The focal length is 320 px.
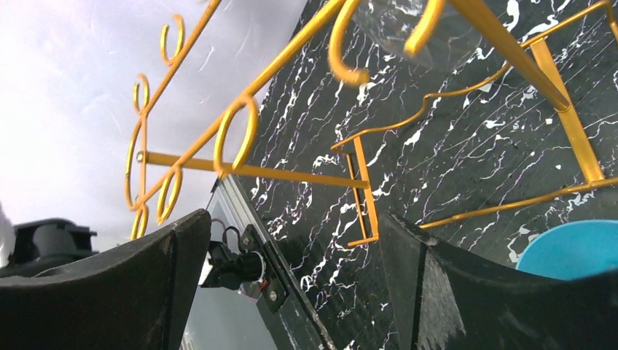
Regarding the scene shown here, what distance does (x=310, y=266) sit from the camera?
0.579 metres

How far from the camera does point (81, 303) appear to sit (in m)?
0.063

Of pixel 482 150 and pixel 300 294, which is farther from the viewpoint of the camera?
pixel 300 294

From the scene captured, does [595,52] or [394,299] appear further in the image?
[595,52]

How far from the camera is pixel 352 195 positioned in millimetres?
517

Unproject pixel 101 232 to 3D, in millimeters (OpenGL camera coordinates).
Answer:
(-527, -139, -793)

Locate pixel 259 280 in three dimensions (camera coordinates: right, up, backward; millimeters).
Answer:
(-107, -220, -679)

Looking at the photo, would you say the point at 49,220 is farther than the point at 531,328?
Yes

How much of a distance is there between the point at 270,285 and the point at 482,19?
0.606 meters

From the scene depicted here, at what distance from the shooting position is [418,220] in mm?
428

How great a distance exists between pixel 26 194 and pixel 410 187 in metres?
0.753

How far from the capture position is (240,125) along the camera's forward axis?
30.63 inches

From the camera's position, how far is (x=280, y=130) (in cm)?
67.9

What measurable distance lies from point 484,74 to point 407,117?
110 mm

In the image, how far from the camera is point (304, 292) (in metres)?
0.589

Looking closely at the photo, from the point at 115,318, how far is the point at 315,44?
61.4 cm

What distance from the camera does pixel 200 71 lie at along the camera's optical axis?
2.150 ft
